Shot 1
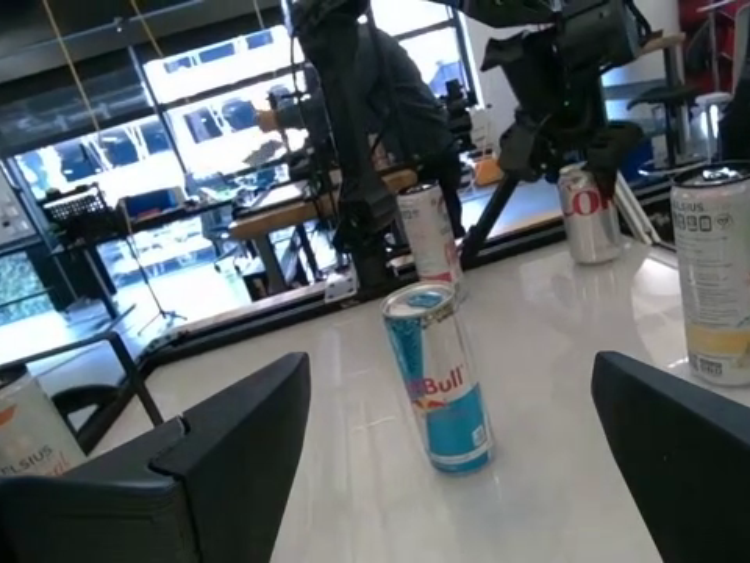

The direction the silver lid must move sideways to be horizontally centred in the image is left.
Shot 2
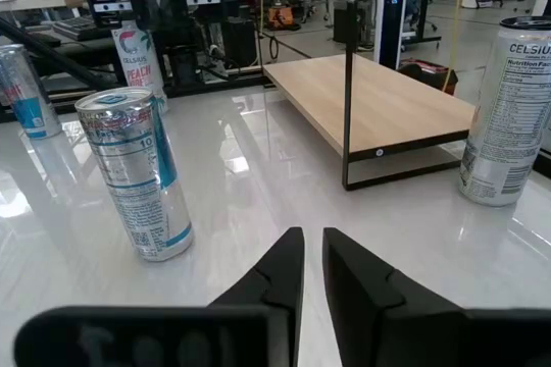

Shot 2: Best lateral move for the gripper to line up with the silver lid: left.
